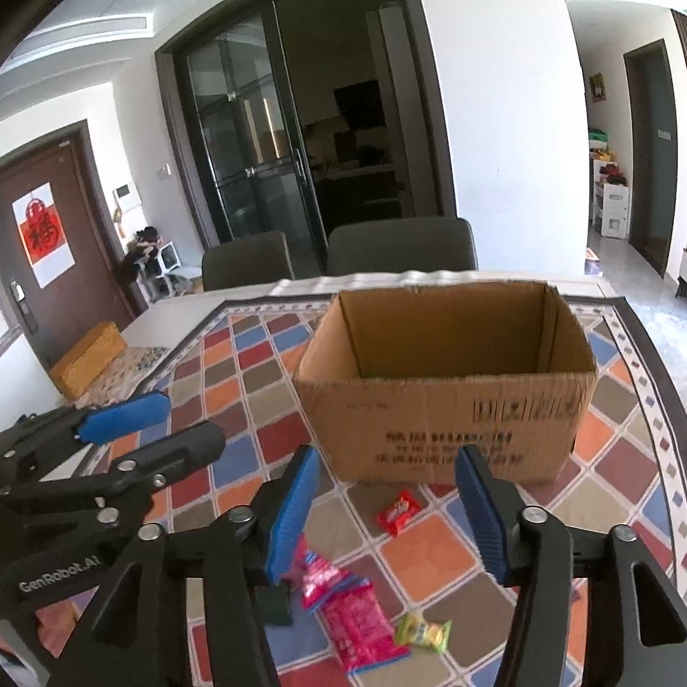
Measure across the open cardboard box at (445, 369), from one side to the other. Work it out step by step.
Physical size ≈ 19.7 cm
Edges: (445, 483), (446, 285)
Size in the image = √((446 − 445)² + (483 − 285)²) = 198 px
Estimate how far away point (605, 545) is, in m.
0.065
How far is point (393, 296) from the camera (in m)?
0.337
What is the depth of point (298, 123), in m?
1.251
